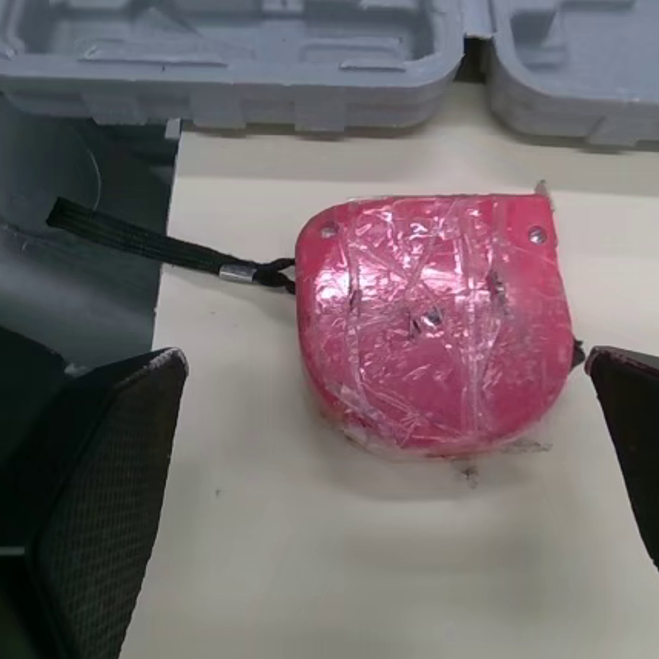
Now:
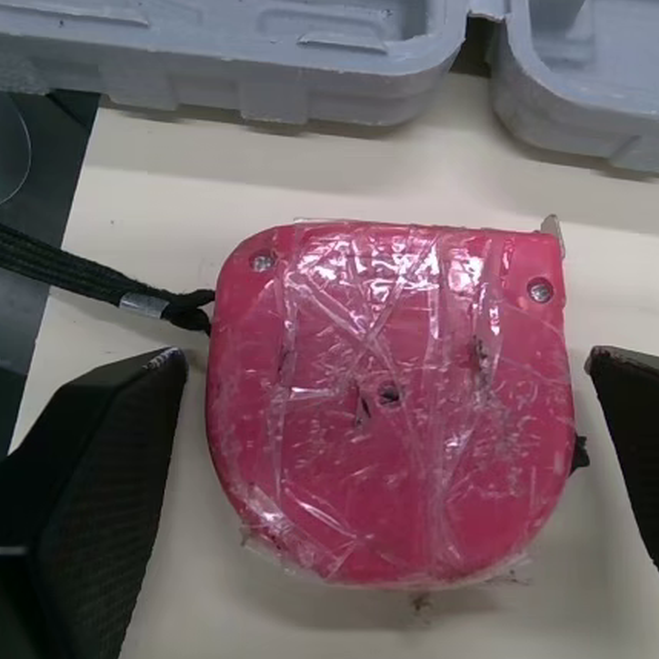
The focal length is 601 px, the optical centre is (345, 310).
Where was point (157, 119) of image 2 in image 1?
[229, 136]
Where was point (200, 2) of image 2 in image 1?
[254, 44]
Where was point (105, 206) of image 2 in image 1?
[197, 204]
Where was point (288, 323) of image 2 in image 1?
[353, 271]
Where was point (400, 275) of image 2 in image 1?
[431, 232]
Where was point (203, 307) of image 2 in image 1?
[282, 271]
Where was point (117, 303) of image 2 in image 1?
[217, 272]
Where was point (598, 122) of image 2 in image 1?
[571, 108]
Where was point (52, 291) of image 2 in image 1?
[166, 268]
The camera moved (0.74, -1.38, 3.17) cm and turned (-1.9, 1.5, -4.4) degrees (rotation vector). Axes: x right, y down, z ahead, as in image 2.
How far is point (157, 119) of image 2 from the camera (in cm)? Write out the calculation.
Match in image 1: (229, 136)
Lens distortion: small
Without the rotation = (229, 136) rotated by (1.9, -1.5, 4.4) degrees = (226, 104)
Disparity in x = 226 - 157 = 69 px
Pixels from centre = 226 - 345 = -119 px
Depth = (focal length × move right - pixels from centre × move ahead) / disparity = (601 × 0.74 - (-119) × 3.17) / 69 = (444.74 - (-377.23)) / 69 = 821.97 / 69 = 11.9 cm
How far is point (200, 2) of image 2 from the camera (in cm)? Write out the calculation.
Match in image 1: (254, 44)
Lens distortion: small
Without the rotation = (254, 44) rotated by (1.9, -1.5, 4.4) degrees = (258, 12)
Disparity in x = 258 - 200 = 58 px
Pixels from centre = 258 - 345 = -87 px
Depth = (focal length × move right - pixels from centre × move ahead) / disparity = (601 × 0.74 - (-87) × 3.17) / 58 = (444.74 - (-275.79)) / 58 = 720.53 / 58 = 12.4 cm
